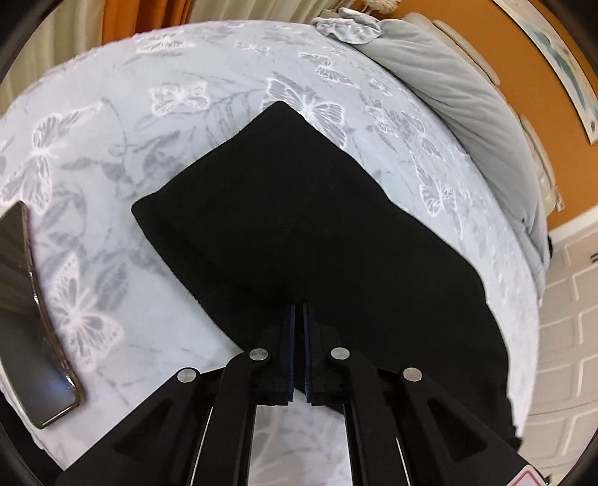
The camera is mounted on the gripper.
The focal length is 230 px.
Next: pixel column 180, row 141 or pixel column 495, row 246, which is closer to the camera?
Pixel column 180, row 141
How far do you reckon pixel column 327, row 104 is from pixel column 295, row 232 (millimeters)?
Around 226 millimetres
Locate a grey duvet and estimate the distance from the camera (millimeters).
column 467, row 112, 505 millimetres
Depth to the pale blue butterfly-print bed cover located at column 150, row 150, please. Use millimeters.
Around 148 millimetres
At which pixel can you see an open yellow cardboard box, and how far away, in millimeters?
No open yellow cardboard box visible
